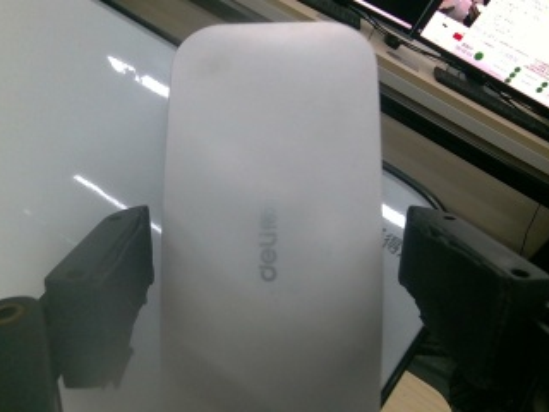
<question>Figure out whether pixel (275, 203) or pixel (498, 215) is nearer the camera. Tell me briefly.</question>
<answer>Closer: pixel (275, 203)</answer>
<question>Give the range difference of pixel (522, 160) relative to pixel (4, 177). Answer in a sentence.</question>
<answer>Pixel (522, 160) is 106 centimeters farther back.</answer>
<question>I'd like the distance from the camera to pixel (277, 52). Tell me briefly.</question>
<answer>10 centimeters from the camera.</answer>
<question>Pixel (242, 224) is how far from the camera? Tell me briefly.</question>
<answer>About 9 centimeters from the camera.</answer>
